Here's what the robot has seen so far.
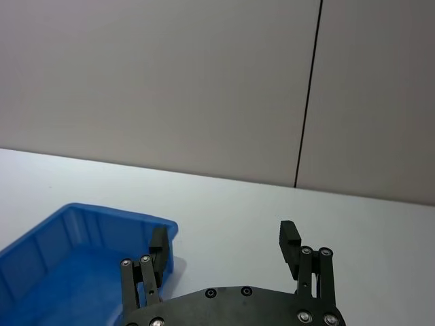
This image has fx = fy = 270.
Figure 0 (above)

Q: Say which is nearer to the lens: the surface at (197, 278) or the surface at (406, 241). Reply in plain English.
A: Between the surface at (197, 278) and the surface at (406, 241), the lens is nearest to the surface at (197, 278).
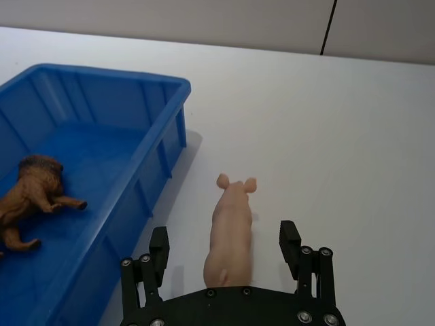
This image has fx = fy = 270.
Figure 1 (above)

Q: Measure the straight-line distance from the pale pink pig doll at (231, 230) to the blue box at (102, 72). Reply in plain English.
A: Going straight from the pale pink pig doll at (231, 230) to the blue box at (102, 72) covers 21.3 cm.
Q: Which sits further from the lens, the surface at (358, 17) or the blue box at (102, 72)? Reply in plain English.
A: From the camera's viewpoint, the farther of the blue box at (102, 72) and the surface at (358, 17) is the surface at (358, 17).
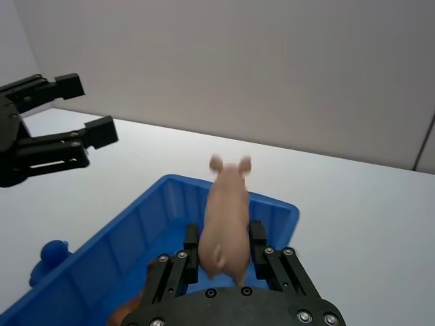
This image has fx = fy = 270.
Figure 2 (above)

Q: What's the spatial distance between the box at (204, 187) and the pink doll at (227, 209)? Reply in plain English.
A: Going straight from the box at (204, 187) to the pink doll at (227, 209) covers 16.8 cm.
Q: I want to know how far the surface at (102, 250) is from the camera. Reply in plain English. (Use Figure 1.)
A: Along the camera's viewing axis, the surface at (102, 250) is 16.1 cm out.
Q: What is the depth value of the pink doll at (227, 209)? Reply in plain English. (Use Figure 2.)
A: The pink doll at (227, 209) has a depth from the camera of 16.3 cm.
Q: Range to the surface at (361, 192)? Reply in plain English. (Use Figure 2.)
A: The estimated depth of the surface at (361, 192) from the camera is 41.6 cm.
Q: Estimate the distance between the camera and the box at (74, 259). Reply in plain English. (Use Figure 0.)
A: By my estimate, the box at (74, 259) is 38.5 cm from the camera.
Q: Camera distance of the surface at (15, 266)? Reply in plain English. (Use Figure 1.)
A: The surface at (15, 266) has a depth from the camera of 20.5 cm.
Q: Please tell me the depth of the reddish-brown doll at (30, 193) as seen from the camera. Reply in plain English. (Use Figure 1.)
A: The reddish-brown doll at (30, 193) lies at roughly 20.7 cm from the camera.
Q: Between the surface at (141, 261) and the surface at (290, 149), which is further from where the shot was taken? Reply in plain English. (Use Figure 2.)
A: Measured from the camera, the farther of the surface at (290, 149) and the surface at (141, 261) is the surface at (290, 149).
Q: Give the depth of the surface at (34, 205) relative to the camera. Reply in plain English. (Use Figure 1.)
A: The camera depth at the surface at (34, 205) is 21.0 cm.
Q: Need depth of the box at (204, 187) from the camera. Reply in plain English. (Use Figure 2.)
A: The range from the camera to the box at (204, 187) is 32.9 cm.
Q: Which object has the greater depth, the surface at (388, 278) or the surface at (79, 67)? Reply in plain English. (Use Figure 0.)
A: When the surface at (388, 278) and the surface at (79, 67) are compared by camera distance, the farther is the surface at (79, 67).
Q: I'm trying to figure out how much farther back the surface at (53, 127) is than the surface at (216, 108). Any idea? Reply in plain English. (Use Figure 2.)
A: Relative to the camera, the surface at (53, 127) is deeper than the surface at (216, 108) by 12.1 cm.
